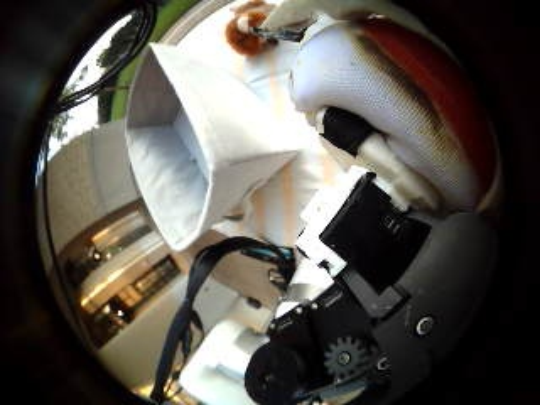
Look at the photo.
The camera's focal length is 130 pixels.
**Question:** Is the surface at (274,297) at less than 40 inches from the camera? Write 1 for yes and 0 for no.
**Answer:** 0

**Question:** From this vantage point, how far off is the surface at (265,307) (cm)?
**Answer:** The depth is 240.8 centimeters.

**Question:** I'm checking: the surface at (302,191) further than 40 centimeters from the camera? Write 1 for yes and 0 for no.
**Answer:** 0

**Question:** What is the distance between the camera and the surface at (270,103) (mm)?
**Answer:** 176 millimeters or so.

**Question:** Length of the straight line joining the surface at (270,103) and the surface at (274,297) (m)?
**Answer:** Around 2.677 meters.

